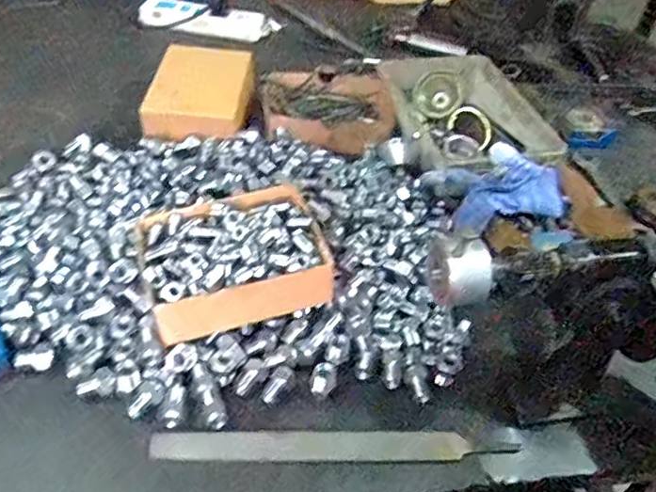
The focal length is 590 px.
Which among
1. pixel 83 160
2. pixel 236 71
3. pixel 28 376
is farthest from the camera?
pixel 236 71

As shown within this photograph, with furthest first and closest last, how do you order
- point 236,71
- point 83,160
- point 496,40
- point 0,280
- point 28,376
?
point 496,40, point 236,71, point 83,160, point 0,280, point 28,376

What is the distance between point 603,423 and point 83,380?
0.458 metres

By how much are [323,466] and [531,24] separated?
869 millimetres

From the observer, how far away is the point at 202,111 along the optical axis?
2.444 feet

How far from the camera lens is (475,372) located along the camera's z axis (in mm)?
535

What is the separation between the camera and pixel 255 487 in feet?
1.510

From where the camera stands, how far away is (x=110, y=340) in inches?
20.41

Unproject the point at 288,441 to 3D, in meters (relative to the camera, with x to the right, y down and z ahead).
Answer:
(-0.032, 0.158, 0.478)

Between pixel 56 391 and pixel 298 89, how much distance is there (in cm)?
52.1

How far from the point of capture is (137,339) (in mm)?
508

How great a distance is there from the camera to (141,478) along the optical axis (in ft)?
1.507

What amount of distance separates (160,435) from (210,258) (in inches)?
5.85

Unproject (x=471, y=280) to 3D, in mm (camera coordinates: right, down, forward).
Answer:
(97, 24, 402)

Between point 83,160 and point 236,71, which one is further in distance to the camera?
point 236,71

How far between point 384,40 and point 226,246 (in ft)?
2.402

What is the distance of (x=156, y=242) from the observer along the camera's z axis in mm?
541

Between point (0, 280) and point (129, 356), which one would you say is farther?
point (0, 280)

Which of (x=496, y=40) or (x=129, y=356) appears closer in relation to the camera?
(x=129, y=356)

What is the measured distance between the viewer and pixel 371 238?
24.84 inches

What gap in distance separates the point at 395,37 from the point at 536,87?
0.290 meters

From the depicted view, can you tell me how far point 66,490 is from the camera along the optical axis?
1.475ft

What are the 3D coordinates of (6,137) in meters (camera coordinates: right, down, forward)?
(-0.412, -0.138, 0.756)
